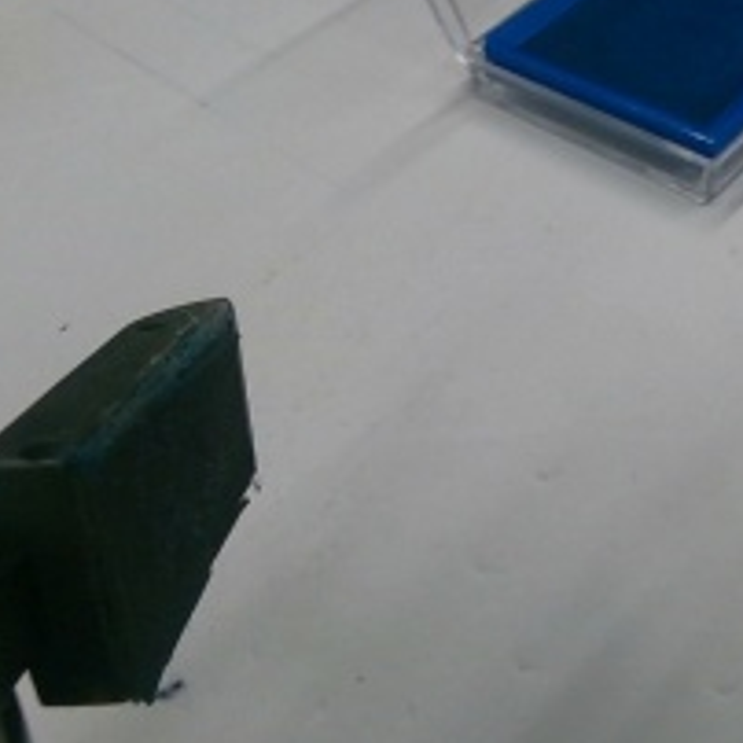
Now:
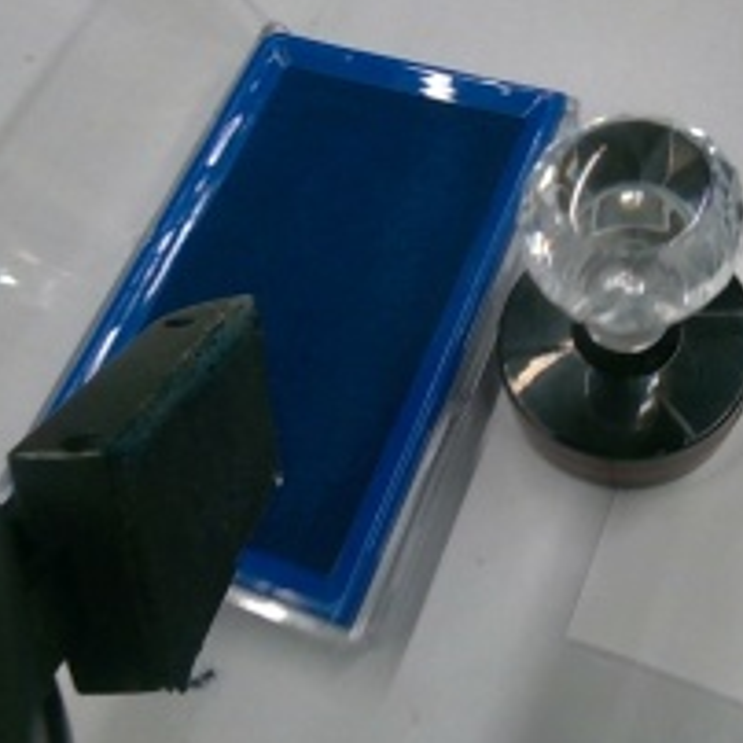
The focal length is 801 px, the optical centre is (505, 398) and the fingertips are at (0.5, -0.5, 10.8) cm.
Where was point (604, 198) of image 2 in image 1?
out of view
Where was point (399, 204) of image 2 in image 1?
out of view
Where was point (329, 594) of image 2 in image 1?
[705, 131]
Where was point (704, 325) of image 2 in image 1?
out of view
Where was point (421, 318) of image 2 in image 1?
out of view
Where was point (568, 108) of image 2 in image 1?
out of view
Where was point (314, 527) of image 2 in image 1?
[700, 99]
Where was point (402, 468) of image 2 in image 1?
out of view
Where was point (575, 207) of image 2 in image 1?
out of view
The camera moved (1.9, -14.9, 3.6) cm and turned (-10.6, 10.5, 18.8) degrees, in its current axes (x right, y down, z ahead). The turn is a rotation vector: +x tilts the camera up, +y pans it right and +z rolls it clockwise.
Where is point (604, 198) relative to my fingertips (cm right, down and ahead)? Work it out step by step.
Match in image 1: out of view, so can't triangulate
Depth by eye ~ 12.2 cm
Right of the camera = (x - centre x) * depth / focal length = (604 - 505) * 12.2 / 801 = 1.5 cm
Down from the camera = (y - centre y) * depth / focal length = (198 - 398) * 12.2 / 801 = -3.0 cm
From the fingertips = (right, down, depth) - fingertips = (1.5, -3.0, 12.2) - (0.5, -0.5, 10.8) = (1.0, -2.5, 1.4) cm
Between the fingers? no
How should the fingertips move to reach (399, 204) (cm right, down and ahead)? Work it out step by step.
Match in image 1: out of view, so can't triangulate
Depth by eye ~ 18.7 cm
Right of the camera = (x - centre x) * depth / focal length = (399 - 505) * 18.7 / 801 = -2.5 cm
Down from the camera = (y - centre y) * depth / focal length = (204 - 398) * 18.7 / 801 = -4.5 cm
From the fingertips = (right, down, depth) - fingertips = (-2.5, -4.5, 18.7) - (0.5, -0.5, 10.8) = (-3.0, -4.0, 7.9) cm
Between the fingers? no
